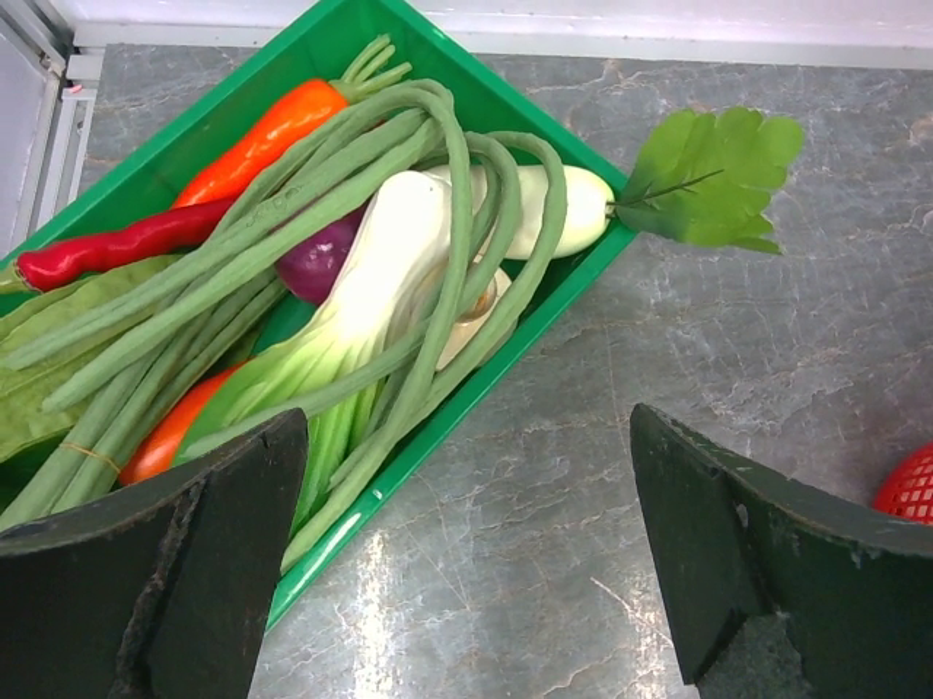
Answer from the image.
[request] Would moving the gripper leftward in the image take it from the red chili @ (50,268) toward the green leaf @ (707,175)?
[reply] no
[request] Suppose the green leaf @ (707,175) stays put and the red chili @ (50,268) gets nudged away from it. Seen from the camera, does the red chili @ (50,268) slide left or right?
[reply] left
